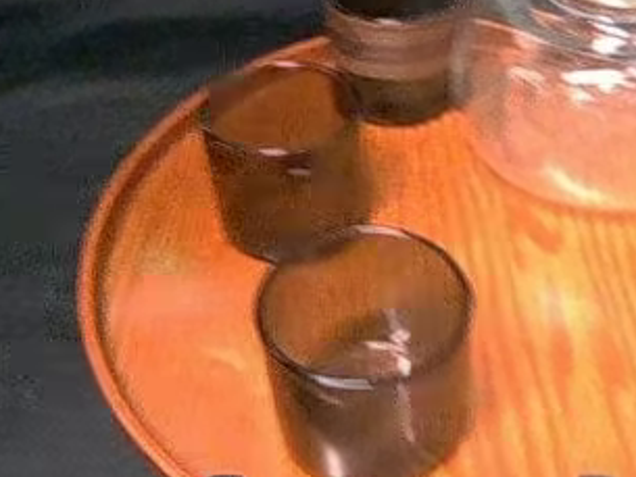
[INFO] depth reading for the spot at (491, 403): 11.2 inches
[INFO] the spot at (76, 123) distance from lens: 17.9 inches
[INFO] the spot at (459, 153) camera depth: 15.5 inches
